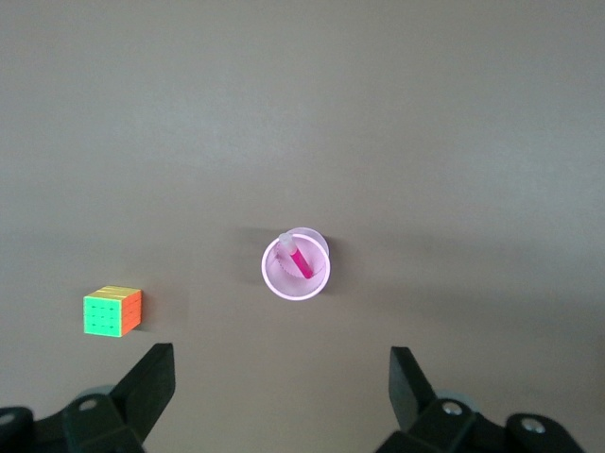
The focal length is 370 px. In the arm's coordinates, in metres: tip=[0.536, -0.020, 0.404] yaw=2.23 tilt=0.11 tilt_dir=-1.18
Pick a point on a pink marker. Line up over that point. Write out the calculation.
Pink marker: pixel (301, 260)
Going straight down, the gripper lands at: (325, 255)
Error right in the image: about -0.032 m
Error up in the image: about -0.002 m
Image right, in the arm's axes = (cos(yaw), sin(yaw)) = (cos(2.23), sin(2.23)) = (-0.612, 0.790)
Image up, in the arm's axes = (-sin(yaw), cos(yaw)) = (-0.790, -0.612)
Move = error right * image right + error up * image up = -0.032 * (-0.612, 0.790) + (-0.002) * (-0.790, -0.612) = (0.021, -0.024) m
Target = tip + move = (0.536, -0.020) + (0.021, -0.024) = (0.557, -0.044) m
Length of the move = sqrt(0.021^2 + (-0.024)^2) = 0.032 m
Lined up already (within 0.02 m)? 0.032 >= 0.02, so no
